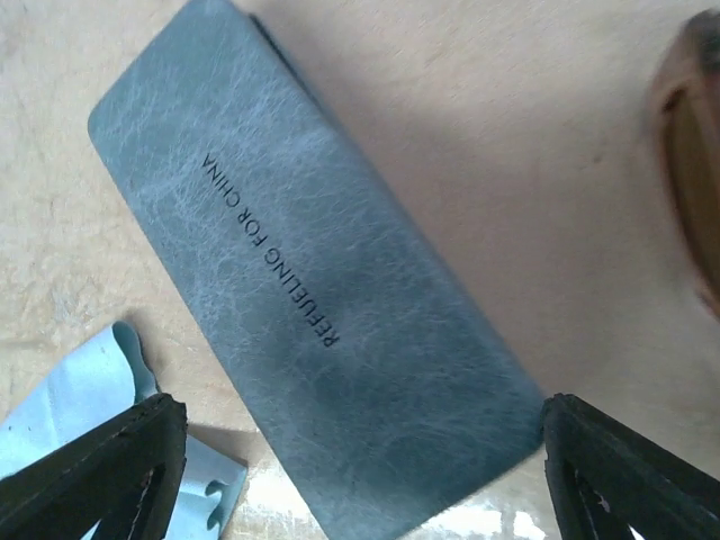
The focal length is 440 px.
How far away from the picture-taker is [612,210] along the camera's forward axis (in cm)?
12.3

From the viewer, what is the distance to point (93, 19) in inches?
7.57

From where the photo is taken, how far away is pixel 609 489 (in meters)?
0.076

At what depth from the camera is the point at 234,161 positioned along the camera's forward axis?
0.405 ft

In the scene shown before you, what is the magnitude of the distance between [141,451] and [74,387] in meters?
0.124

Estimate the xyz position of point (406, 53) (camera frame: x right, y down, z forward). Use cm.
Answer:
(1.5, -7.1, 14.5)

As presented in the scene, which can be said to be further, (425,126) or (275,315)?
(425,126)

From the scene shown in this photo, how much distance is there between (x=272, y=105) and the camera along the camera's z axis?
12.0 cm

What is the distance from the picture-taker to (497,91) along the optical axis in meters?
0.135

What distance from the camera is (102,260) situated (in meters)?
0.184

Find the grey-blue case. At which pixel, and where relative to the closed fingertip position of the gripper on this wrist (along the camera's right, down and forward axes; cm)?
(315,304), offset (-1.2, -2.4, 1.6)

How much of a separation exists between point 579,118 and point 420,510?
0.114 metres

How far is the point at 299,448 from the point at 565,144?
112 millimetres

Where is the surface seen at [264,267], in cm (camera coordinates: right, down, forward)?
(-2.6, 0.0, 12.1)

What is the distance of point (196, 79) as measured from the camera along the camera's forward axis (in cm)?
13.0

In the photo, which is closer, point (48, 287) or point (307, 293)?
point (307, 293)

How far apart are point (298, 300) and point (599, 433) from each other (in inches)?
2.81

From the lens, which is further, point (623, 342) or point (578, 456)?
point (623, 342)
